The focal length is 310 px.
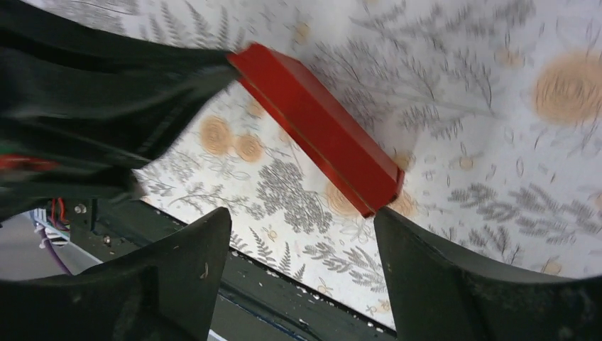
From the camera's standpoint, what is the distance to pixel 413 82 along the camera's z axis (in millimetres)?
233

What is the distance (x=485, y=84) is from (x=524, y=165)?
0.064 meters

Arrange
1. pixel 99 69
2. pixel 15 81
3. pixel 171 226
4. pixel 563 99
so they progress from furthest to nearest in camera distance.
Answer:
pixel 171 226, pixel 563 99, pixel 99 69, pixel 15 81

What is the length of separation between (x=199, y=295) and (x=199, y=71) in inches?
4.45

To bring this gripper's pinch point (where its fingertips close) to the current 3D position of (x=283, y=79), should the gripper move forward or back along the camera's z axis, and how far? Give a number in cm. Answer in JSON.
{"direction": "forward", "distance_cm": 3.2}

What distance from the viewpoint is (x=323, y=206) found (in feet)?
0.936

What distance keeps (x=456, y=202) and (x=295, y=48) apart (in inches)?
7.18

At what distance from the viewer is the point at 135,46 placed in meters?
0.143

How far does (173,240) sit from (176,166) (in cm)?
26.6

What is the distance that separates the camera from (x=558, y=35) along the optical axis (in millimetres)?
194

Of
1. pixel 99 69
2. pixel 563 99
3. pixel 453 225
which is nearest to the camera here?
pixel 99 69

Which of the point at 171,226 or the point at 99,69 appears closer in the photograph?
the point at 99,69

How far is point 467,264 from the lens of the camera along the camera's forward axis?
0.075 metres

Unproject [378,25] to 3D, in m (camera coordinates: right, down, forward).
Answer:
(0.057, -0.113, 0.233)

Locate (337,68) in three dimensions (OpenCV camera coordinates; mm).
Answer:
(28, -87, 252)

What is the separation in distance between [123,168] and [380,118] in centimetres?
18.5

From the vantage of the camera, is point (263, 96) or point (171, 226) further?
point (171, 226)

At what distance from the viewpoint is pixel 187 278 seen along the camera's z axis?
94mm

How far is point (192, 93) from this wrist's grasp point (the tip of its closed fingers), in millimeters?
91

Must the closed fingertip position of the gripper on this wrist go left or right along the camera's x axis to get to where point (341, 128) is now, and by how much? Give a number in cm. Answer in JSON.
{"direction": "right", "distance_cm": 2.3}

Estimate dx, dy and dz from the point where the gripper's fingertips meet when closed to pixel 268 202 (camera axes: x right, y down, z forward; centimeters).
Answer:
(-3.4, 1.0, 15.8)

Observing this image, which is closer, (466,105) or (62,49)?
(62,49)

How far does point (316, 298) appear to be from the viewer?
31.0cm

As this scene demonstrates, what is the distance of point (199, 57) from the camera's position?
16.5cm

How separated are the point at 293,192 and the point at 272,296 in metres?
0.124

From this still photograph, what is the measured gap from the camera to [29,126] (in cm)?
10.3

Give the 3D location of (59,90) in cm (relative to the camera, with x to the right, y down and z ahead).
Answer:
(-8.5, -2.9, 10.6)
